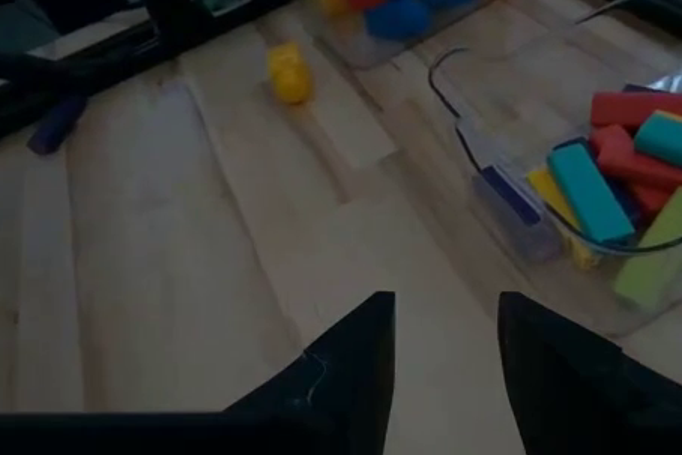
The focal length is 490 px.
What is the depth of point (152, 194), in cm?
42.5
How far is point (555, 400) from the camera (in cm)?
7.6
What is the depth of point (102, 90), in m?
0.551
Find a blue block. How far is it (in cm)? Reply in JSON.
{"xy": [604, 222], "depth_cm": 27.8}
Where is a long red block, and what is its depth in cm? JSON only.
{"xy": [621, 107], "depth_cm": 33.9}
